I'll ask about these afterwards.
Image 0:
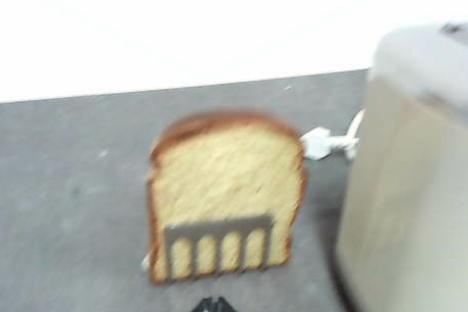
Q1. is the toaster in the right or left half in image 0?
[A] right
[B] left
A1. A

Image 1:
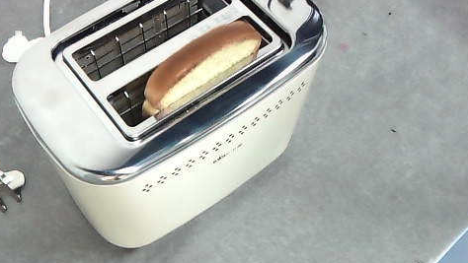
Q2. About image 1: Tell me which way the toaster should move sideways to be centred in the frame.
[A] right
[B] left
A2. A

